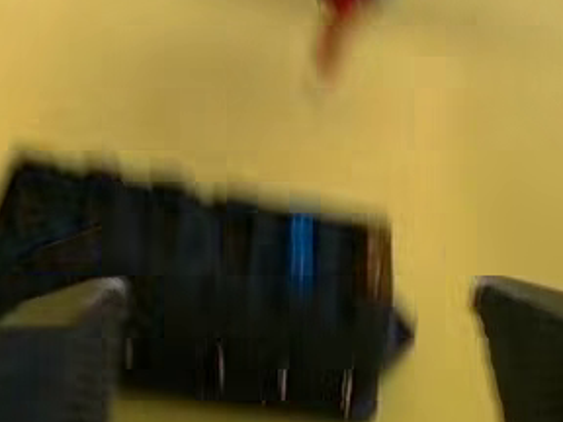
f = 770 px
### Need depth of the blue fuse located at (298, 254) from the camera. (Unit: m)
0.179 m

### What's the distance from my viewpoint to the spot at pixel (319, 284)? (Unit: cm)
17.5 cm

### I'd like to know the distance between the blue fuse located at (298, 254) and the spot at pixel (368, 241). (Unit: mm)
18 mm

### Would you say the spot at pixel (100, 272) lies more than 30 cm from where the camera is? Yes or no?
no

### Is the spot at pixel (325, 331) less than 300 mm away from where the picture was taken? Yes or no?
yes

